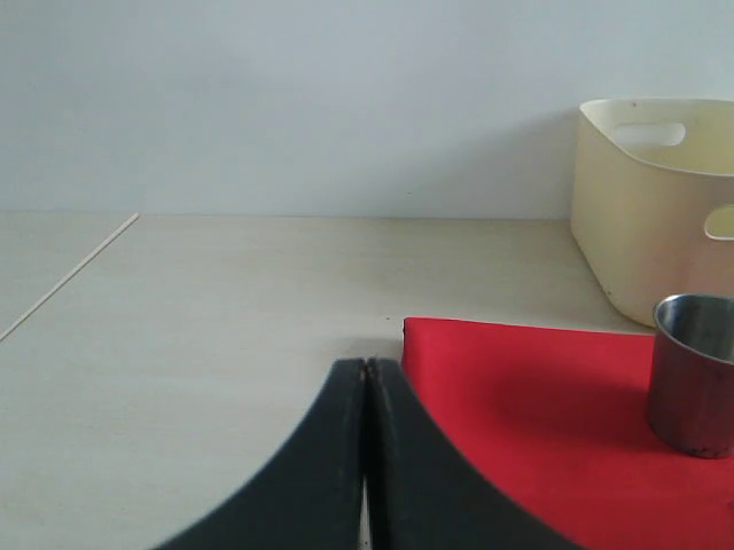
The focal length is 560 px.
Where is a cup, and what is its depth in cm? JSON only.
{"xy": [694, 371], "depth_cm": 33.0}
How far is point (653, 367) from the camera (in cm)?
37.3
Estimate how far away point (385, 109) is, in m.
0.649
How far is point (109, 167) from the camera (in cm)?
70.8
